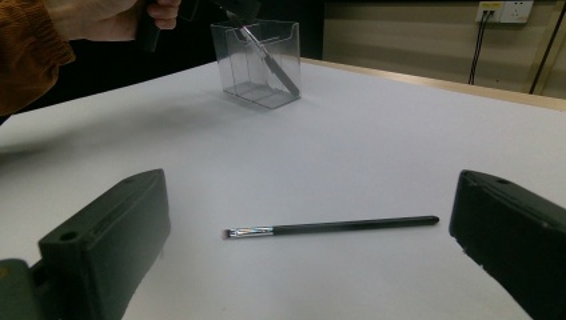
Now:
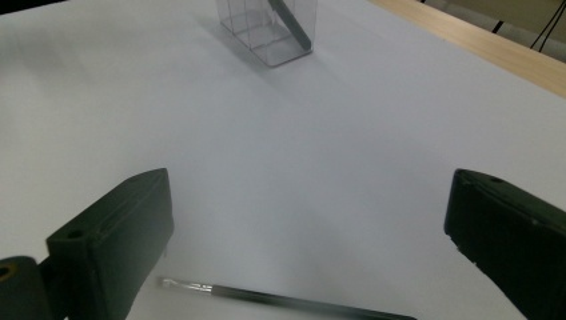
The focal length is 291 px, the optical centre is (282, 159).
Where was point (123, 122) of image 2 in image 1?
[162, 152]
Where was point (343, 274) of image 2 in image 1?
[370, 205]
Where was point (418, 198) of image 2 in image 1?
[407, 159]
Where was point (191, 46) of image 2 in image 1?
[204, 105]
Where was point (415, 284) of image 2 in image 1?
[425, 202]
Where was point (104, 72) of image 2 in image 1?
[137, 127]
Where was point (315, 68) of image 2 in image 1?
[306, 106]
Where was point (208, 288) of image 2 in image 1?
[270, 229]
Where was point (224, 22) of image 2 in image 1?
[228, 89]
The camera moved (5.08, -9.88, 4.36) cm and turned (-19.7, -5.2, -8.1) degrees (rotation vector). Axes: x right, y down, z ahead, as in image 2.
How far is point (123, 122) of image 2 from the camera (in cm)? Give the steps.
Same point in image 1: (162, 152)
Lens distortion: small
With the camera's turn undone = (162, 152) rotated by (19.7, 5.2, 8.1) degrees = (193, 33)
Parallax in y = 33 − 122 = -89 px
Pixels from centre = 33 − 159 = -126 px
Depth = (focal length × move down − pixels from centre × move ahead) / parallax = (291 × (-9.88) − (-126) × 4.36) / (-89) = (-2875.08 − (-549.36)) / (-89) = -2325.72 / (-89) = 26.1 cm
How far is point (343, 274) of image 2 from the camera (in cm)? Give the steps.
Same point in image 1: (370, 205)
Lens distortion: small
With the camera's turn undone = (370, 205) rotated by (19.7, 5.2, 8.1) degrees = (399, 118)
Parallax in y = 118 − 274 = -156 px
Pixels from centre = 118 − 159 = -41 px
Depth = (focal length × move down − pixels from centre × move ahead) / parallax = (291 × (-9.88) − (-41) × 4.36) / (-156) = (-2875.08 − (-178.76)) / (-156) = -2696.32 / (-156) = 17.3 cm
